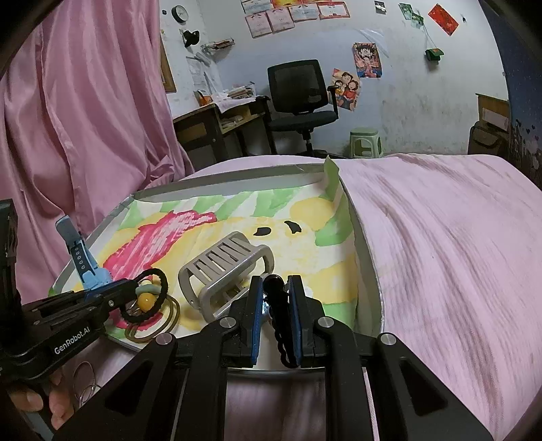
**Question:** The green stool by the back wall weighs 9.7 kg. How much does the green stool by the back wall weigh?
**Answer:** The green stool by the back wall weighs 9.7 kg.

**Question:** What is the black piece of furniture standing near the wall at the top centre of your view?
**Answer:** It is an office chair.

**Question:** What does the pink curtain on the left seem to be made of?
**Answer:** Fabric

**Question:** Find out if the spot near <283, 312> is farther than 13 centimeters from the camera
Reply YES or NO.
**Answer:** NO

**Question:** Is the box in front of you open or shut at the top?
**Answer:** Open at the top

